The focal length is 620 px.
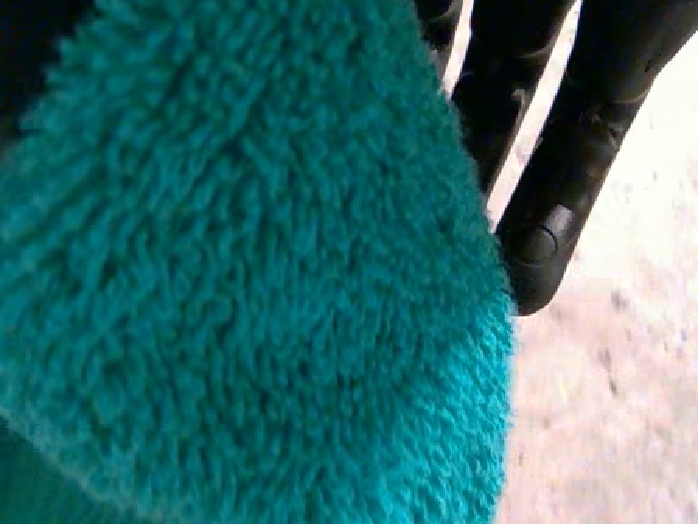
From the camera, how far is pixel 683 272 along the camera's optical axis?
54.7cm

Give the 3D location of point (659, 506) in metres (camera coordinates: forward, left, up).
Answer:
(0.445, -0.229, -0.180)

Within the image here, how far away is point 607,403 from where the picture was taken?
482mm

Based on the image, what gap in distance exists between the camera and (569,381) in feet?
1.604

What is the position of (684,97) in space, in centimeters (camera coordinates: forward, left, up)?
(65.4, -34.9, 17.1)

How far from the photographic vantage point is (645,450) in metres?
0.465

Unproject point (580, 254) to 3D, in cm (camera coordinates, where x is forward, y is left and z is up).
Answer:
(55.1, -20.6, 0.6)

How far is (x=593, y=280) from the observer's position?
537 mm

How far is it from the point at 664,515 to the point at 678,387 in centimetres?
10.4

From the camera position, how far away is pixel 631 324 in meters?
0.518

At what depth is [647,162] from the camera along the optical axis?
23.92 inches

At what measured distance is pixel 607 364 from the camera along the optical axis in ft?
1.636

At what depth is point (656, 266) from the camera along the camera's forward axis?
0.548 metres
